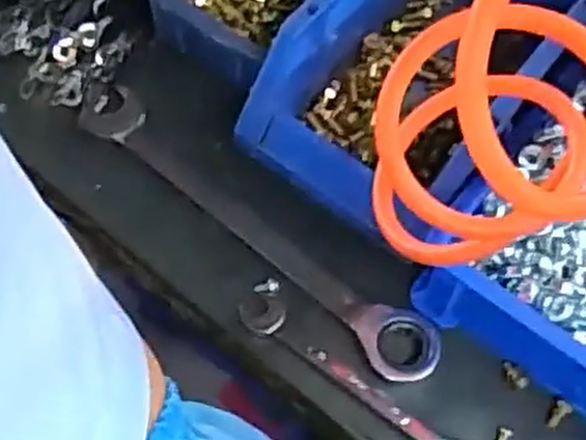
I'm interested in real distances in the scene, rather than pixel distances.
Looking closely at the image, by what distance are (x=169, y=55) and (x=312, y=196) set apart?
127mm

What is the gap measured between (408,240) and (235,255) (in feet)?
0.432

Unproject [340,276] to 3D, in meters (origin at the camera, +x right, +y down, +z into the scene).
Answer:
(0.024, 0.029, 0.423)

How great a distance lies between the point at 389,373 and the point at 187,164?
0.501 ft

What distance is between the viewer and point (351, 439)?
385mm

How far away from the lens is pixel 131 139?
447 mm

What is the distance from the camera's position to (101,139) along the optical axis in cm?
45.0

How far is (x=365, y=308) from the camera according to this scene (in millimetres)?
409

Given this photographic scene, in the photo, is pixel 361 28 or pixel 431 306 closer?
pixel 431 306

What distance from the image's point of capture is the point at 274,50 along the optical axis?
404 millimetres

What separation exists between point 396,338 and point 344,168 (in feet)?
0.285

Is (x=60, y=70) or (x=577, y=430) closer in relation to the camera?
(x=577, y=430)

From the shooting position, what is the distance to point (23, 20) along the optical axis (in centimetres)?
47.1

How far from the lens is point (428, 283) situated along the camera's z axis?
41.0cm

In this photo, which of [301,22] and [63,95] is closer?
[301,22]

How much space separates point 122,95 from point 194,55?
48 mm

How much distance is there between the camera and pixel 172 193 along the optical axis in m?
0.438

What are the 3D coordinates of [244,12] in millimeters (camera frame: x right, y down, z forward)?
(-27, -115, 464)

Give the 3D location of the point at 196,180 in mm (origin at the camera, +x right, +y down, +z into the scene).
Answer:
(-51, -21, 438)

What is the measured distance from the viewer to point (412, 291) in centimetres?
41.3

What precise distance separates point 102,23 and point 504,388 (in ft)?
0.967
